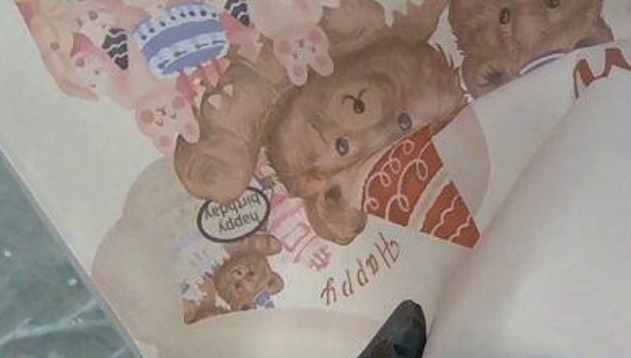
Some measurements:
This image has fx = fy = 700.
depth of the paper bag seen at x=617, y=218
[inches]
5.1 in or so.
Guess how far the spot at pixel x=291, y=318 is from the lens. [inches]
Around 10.5 in.
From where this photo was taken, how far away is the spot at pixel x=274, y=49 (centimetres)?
Roughly 27.7 cm.
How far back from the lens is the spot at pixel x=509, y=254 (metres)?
0.127 m from the camera.
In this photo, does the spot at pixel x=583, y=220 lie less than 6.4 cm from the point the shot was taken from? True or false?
False.
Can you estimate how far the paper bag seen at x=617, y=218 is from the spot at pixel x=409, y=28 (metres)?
Estimated: 0.158 m.
